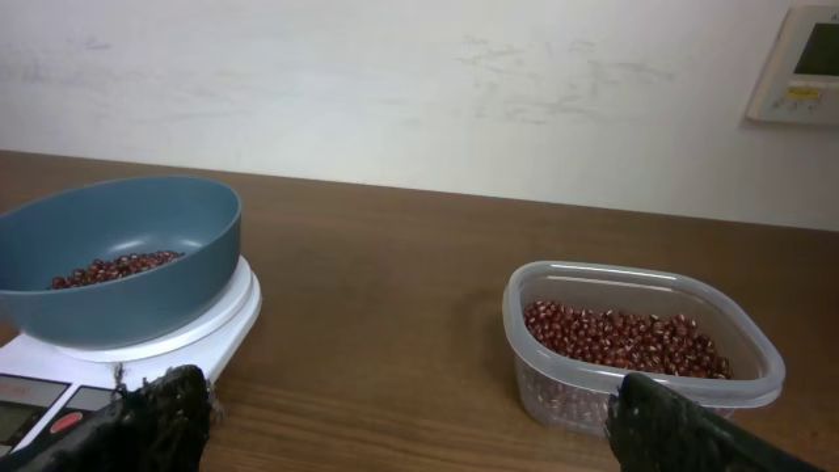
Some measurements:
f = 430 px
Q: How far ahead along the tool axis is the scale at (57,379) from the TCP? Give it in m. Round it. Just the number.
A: 0.14
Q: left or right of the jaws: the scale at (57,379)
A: left
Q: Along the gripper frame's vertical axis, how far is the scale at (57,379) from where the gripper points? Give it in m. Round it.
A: down 0.13
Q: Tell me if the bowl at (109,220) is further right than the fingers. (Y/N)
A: N
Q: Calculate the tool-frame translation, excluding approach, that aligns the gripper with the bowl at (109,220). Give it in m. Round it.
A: left 0.26, down 0.07
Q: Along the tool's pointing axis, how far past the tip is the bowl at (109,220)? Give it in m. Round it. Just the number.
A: 0.26
